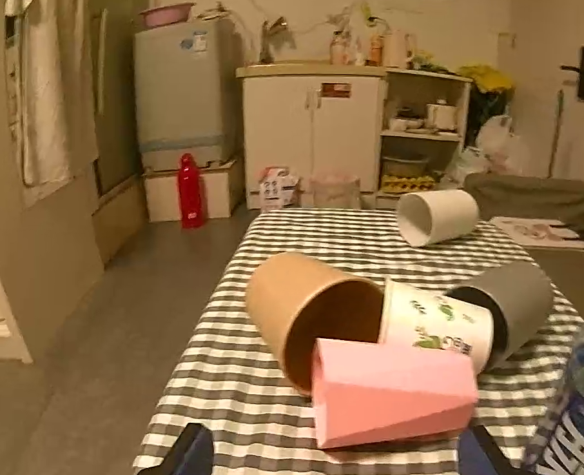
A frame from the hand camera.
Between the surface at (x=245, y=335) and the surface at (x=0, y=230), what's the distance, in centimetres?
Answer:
About 105.7 cm.
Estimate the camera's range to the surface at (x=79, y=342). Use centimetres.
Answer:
About 115.2 cm.
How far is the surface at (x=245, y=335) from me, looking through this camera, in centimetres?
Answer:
About 33.5 cm.
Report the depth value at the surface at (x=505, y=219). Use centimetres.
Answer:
About 117.2 cm.
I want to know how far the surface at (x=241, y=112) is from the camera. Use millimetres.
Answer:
About 2226 mm.
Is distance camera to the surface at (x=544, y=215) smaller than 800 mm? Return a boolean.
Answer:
False
